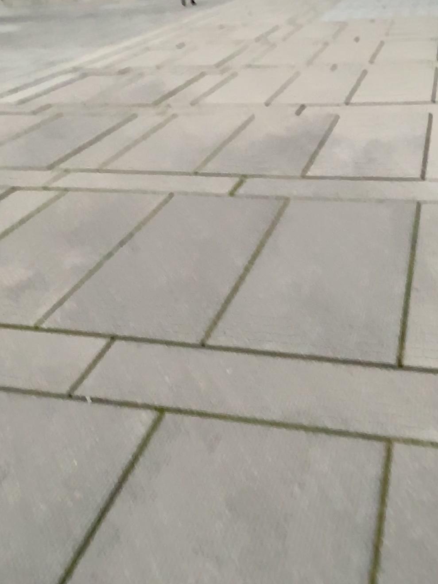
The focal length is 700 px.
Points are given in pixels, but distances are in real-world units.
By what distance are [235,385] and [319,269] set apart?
1.00 metres

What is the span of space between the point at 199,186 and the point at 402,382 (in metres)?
2.44

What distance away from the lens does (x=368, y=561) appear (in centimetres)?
182

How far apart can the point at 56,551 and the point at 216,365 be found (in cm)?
95

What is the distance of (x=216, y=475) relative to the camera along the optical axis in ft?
7.02

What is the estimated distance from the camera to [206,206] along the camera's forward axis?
13.9 ft

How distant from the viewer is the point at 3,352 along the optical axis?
9.42 feet

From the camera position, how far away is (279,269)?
3.39 metres

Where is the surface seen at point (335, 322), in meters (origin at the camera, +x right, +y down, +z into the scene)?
(0.47, 0.12, 2.89)

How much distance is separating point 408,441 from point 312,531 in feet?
1.58

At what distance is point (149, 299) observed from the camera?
3.19 m

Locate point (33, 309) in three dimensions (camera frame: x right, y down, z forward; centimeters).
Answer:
(-84, 8, 318)

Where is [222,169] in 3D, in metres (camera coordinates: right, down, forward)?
(0.03, -0.85, 4.83)

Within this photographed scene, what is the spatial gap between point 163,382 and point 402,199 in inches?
85.0

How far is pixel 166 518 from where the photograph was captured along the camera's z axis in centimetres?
200

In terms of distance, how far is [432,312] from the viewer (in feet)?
9.49

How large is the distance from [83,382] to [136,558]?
0.88 metres

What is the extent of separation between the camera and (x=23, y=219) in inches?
167
